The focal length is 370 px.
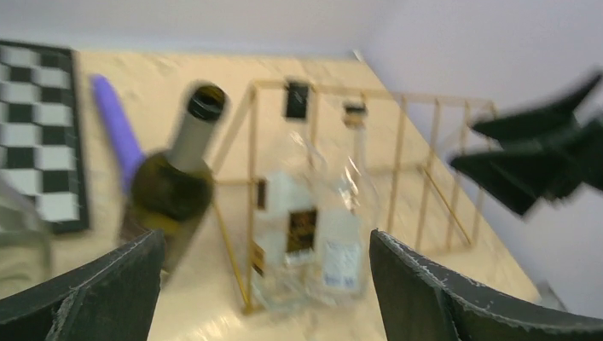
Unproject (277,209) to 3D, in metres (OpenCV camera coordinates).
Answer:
(-0.028, 0.044, 0.414)

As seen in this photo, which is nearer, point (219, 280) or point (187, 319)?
point (187, 319)

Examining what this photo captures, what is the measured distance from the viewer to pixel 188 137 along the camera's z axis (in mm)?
251

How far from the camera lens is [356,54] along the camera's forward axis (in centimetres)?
104.1

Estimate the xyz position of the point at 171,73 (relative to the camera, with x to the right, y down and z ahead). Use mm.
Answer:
(-235, -174, 652)

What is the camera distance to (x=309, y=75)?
0.860 m

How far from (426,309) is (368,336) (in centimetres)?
48.3

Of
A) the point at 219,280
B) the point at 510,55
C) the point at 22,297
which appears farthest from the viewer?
the point at 510,55

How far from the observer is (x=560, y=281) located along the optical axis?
76.6 centimetres

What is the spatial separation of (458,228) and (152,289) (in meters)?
0.758

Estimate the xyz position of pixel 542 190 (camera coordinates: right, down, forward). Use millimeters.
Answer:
(201, 17, 313)

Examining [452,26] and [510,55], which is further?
[452,26]

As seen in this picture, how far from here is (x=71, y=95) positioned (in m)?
0.504

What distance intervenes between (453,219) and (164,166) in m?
0.672

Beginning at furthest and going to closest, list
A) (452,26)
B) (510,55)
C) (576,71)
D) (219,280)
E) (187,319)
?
(452,26) > (510,55) > (576,71) > (219,280) > (187,319)

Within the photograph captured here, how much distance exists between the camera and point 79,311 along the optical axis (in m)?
0.080

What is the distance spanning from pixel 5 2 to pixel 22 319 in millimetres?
640

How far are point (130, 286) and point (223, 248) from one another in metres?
0.402

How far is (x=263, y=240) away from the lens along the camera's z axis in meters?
0.430

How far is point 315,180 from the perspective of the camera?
1.413ft

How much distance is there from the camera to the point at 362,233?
459 mm

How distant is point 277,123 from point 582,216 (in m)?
0.617

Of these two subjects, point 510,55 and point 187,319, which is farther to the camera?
point 510,55
